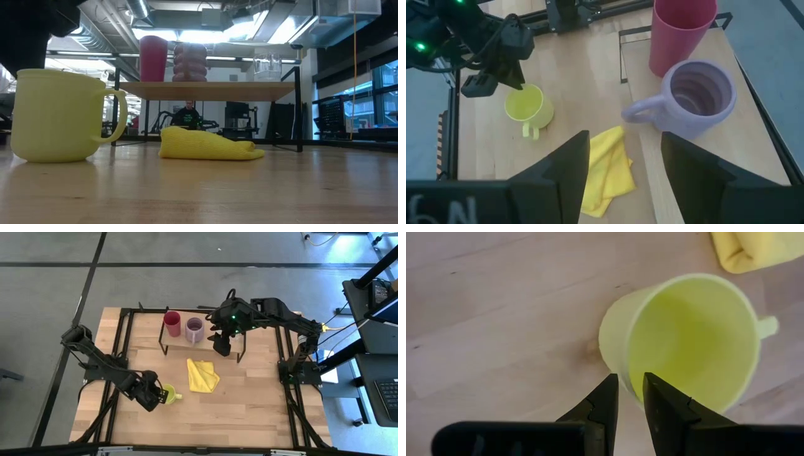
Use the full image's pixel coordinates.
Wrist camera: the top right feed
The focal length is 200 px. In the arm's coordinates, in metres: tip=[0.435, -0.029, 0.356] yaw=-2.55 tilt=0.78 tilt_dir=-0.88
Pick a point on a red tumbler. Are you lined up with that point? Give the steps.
Red tumbler: at (679, 34)
Spot straight below the gripper: (627, 188)
Gap right in the image ≈ 0.070 m
Gap up in the image ≈ 0.158 m
Image right, in the arm's axes = (cos(yaw), sin(yaw)) = (cos(-2.55), sin(-2.55)) = (-0.830, -0.558)
Image up, in the arm's axes = (-sin(yaw), cos(yaw)) = (0.558, -0.830)
Move = gap right · image right + gap up · image up = 0.070 · (-0.830, -0.558) + 0.158 · (0.558, -0.830) = (0.030, -0.170) m
Target = tip + move = (0.435, -0.029) + (0.030, -0.170) = (0.465, -0.199) m
Length of the move = √(0.030² + (-0.170)²) = 0.173 m
Lined up (within 0.02 m)? 0.173 ≥ 0.02, so no
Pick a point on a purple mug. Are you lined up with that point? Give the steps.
Purple mug: at (695, 99)
Spot straight below the gripper: (627, 188)
Gap right in the image ≈ 0.102 m
Gap up in the image ≈ 0.107 m
Image right, in the arm's axes = (cos(yaw), sin(yaw)) = (cos(-2.55), sin(-2.55)) = (-0.830, -0.558)
Image up, in the arm's axes = (-sin(yaw), cos(yaw)) = (0.558, -0.830)
Move = gap right · image right + gap up · image up = 0.102 · (-0.830, -0.558) + 0.107 · (0.558, -0.830) = (-0.025, -0.146) m
Target = tip + move = (0.435, -0.029) + (-0.025, -0.146) = (0.410, -0.175) m
Length of the move = √((-0.025)² + (-0.146)²) = 0.148 m
Lined up (within 0.02 m)? 0.148 ≥ 0.02, so no
